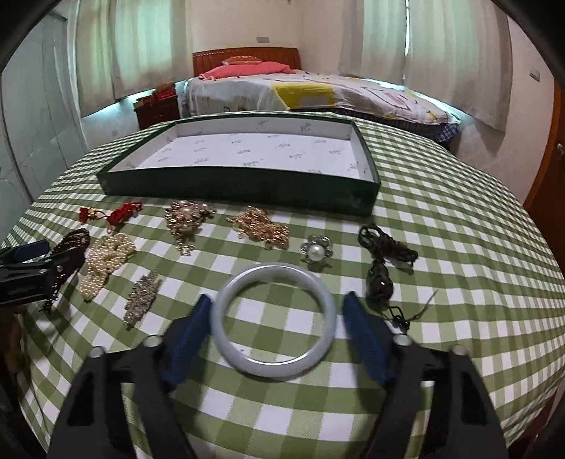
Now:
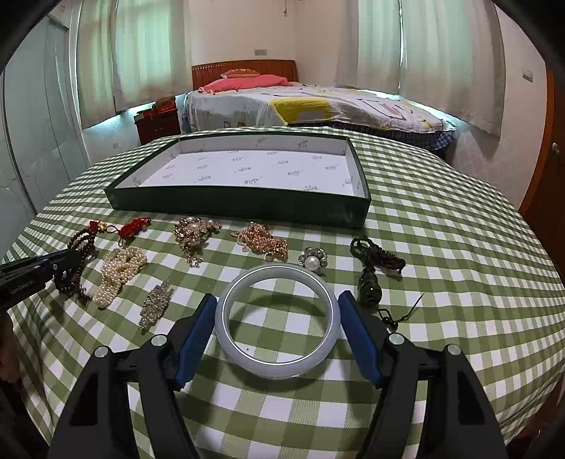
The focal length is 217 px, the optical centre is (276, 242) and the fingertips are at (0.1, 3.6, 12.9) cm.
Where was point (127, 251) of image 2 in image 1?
[115, 239]
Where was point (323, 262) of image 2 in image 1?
[328, 251]
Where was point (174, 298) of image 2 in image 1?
[162, 290]
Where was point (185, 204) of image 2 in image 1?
[179, 188]
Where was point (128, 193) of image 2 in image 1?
[120, 177]
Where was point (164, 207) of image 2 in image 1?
[156, 191]
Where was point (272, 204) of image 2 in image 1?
[273, 187]
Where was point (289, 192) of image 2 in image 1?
[292, 174]
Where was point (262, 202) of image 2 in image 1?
[261, 184]
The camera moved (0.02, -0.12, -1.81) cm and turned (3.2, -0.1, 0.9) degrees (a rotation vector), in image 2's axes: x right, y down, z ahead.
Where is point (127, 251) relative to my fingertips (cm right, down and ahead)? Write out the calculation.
Same point in image 1: (115, 239)
Lens distortion: too large to triangulate
Depth by eye ≈ 17.3 cm
Right of the camera ≈ -14.3 cm
Down from the camera ≈ 0.9 cm
From the fingertips = (right, down, depth) - fingertips = (-14.3, 0.9, 17.3) - (0.1, 3.6, 12.9) = (-14.4, -2.7, 4.4) cm
Would closing now pinch that exact spot? no
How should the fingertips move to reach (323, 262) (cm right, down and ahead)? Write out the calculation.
Same point in image 1: (328, 251)
Lens distortion: small
Without the rotation = (328, 251) rotated by (-3.2, 0.1, -0.9) degrees = (329, 262)
Parallax in x = 329 - 323 = 6 px, too small to triangulate
Depth by eye ≈ 15.6 cm
Right of the camera = (x - centre x) · depth / focal length = (323 - 276) · 15.6 / 217 = 3.4 cm
Down from the camera = (y - centre y) · depth / focal length = (262 - 242) · 15.6 / 217 = 1.4 cm
From the fingertips = (right, down, depth) - fingertips = (3.4, 1.4, 15.6) - (0.1, 3.6, 12.9) = (3.3, -2.2, 2.7) cm
Would closing now pinch that exact spot? no
